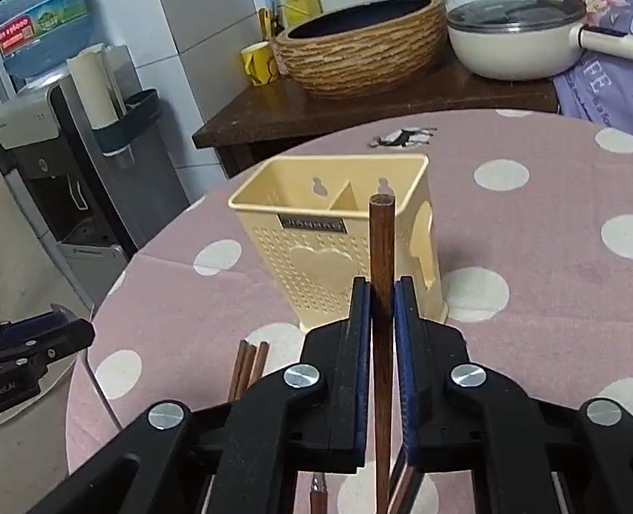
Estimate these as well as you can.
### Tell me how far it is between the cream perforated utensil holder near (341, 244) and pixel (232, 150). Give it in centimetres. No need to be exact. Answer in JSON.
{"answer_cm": 87}

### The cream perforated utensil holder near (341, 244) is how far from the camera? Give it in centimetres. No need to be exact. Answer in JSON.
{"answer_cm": 30}

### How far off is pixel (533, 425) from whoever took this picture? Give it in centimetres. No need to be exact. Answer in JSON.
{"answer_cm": 6}

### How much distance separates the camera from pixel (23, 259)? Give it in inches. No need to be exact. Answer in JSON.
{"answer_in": 41}

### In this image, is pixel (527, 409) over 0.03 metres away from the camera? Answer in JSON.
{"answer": true}

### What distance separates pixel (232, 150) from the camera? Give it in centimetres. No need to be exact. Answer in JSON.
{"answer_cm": 110}

